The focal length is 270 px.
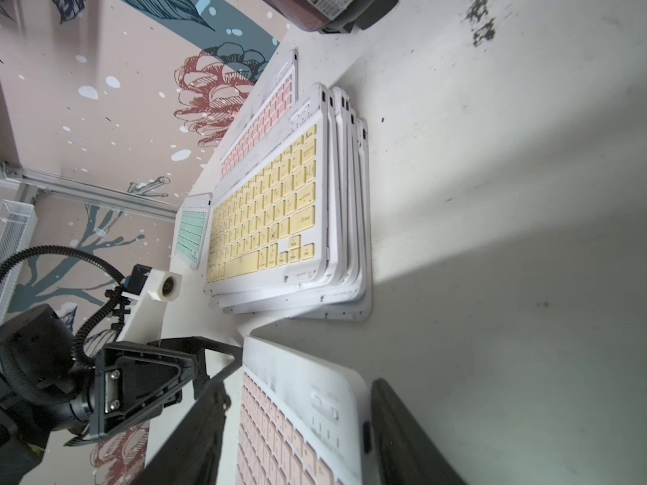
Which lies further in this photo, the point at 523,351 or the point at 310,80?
the point at 310,80

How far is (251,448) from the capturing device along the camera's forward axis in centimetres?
24.9

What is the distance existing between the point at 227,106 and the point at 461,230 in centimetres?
52.7

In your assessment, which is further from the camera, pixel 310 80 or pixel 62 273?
pixel 62 273

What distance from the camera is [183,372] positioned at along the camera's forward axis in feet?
0.711

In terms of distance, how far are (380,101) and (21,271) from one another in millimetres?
881

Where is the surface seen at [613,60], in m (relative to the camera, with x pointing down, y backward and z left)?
(-0.067, -0.119, -0.113)

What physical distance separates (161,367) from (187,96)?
1.574 ft

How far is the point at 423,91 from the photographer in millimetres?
186

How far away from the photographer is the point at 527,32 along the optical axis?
144mm

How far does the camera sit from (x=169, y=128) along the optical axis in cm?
56.7

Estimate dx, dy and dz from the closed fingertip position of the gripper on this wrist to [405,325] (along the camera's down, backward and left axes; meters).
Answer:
(-0.004, -0.073, -0.057)

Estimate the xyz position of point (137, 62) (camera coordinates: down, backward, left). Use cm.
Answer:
(-29.1, -43.8, 32.3)

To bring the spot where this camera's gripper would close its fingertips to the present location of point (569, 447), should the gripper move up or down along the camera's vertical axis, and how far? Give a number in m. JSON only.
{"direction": "down", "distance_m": 0.020}

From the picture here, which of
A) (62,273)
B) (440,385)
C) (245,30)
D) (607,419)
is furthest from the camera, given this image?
(62,273)

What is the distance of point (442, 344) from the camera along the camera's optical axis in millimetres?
150

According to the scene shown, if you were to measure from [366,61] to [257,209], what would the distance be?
0.510 ft

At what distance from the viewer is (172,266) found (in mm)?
720

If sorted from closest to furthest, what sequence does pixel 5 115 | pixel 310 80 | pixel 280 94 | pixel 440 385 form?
pixel 440 385
pixel 310 80
pixel 280 94
pixel 5 115

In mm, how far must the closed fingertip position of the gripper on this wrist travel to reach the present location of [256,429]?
191

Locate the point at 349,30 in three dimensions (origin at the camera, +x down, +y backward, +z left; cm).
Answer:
(-18.3, -25.3, -2.3)

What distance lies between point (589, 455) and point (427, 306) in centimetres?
7.3

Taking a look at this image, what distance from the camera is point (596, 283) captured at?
0.113m

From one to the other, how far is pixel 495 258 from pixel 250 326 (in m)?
0.251

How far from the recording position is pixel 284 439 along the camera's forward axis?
0.620ft

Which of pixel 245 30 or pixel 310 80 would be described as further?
pixel 245 30

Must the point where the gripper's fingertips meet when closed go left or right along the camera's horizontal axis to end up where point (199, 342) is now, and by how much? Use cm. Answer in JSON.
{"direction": "left", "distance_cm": 14.0}
